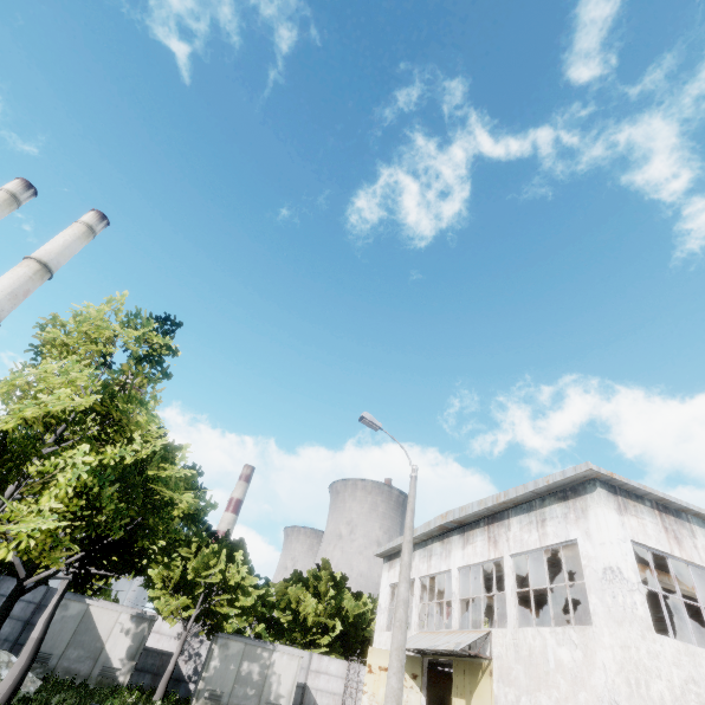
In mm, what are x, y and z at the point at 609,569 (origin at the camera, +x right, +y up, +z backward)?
(8332, -7024, -12077)

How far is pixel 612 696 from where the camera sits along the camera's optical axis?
421 inches

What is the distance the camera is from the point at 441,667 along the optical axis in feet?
70.8

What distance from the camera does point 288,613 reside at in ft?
94.3

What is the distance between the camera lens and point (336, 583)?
28.8 m

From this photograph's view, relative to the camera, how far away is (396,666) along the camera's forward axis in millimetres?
10088

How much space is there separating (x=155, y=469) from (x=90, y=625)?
15.9 metres

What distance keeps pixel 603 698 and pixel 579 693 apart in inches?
35.2

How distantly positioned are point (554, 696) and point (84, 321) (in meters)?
18.1

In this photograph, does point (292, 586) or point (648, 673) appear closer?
point (648, 673)

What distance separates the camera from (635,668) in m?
10.4

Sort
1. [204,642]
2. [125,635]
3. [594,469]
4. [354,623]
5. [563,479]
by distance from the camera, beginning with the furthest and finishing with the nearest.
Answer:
[354,623]
[204,642]
[125,635]
[563,479]
[594,469]

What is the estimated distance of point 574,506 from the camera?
559 inches

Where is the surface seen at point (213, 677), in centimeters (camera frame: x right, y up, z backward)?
(-774, -1823, -2156)

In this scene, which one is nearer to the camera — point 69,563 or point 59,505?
point 59,505

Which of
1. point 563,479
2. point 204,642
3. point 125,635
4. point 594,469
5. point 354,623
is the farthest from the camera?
point 354,623

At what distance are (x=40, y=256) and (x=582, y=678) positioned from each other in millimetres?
44445

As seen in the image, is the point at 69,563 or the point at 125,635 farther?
the point at 125,635

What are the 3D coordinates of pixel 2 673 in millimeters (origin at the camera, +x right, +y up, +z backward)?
(-14307, -13203, -15997)

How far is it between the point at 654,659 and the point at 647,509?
16.4ft

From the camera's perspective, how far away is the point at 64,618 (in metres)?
20.8

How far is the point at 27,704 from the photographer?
43.7ft

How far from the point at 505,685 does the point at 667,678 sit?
19.1 ft
